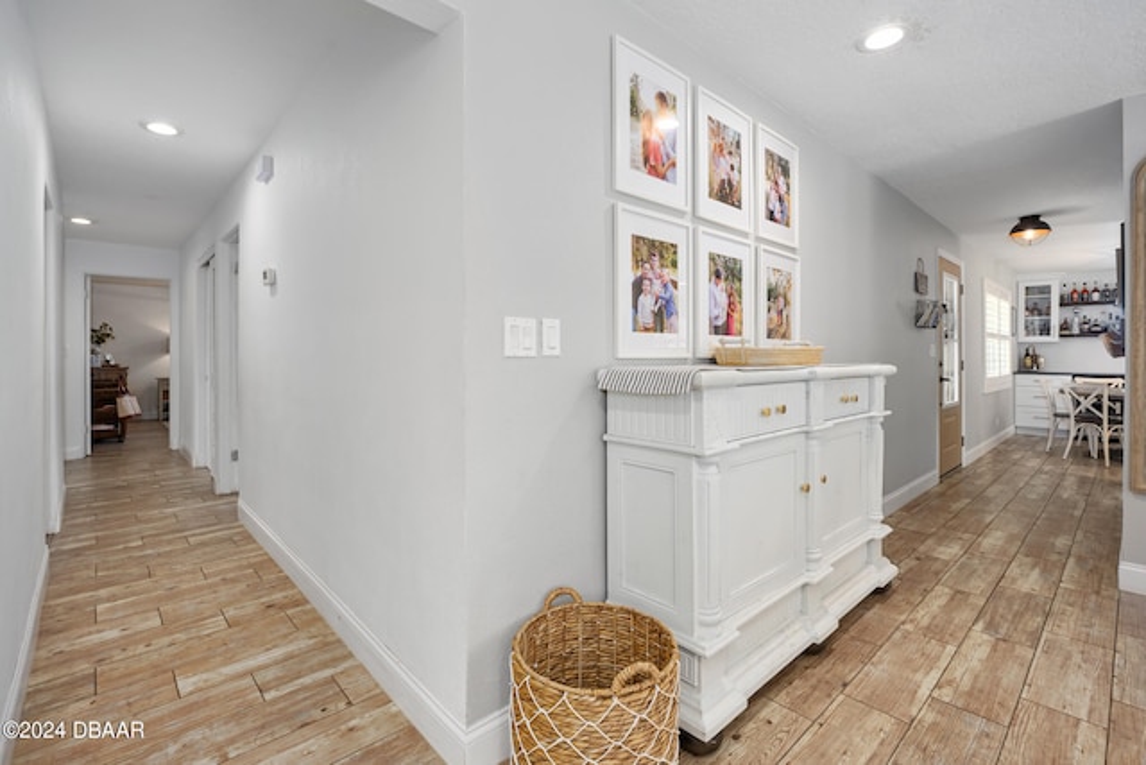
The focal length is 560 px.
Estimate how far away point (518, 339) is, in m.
1.618
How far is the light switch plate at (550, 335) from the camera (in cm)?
168.8
